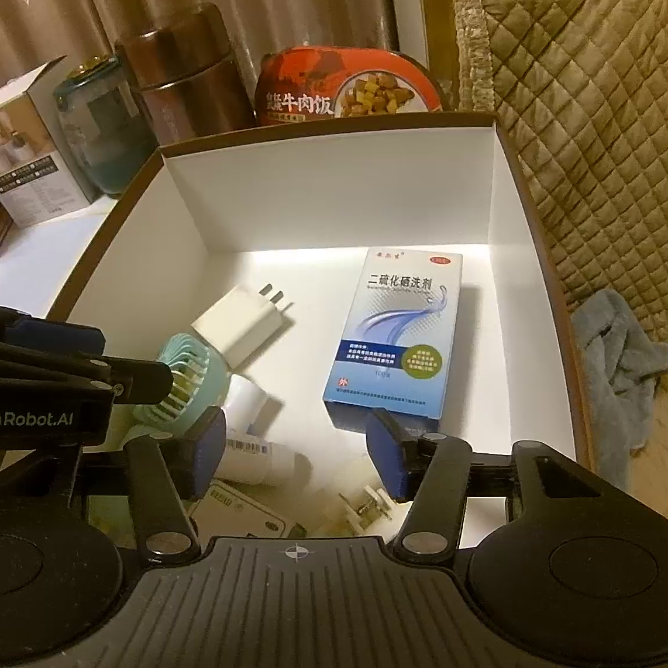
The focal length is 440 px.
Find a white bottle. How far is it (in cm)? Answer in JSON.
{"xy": [253, 460], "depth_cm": 22.5}
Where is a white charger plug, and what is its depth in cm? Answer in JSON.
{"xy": [243, 317], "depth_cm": 30.2}
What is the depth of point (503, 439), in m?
0.229
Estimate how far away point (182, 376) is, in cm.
25.4
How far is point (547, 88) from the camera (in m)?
0.348
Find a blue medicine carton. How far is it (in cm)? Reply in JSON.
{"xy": [392, 355], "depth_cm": 23.8}
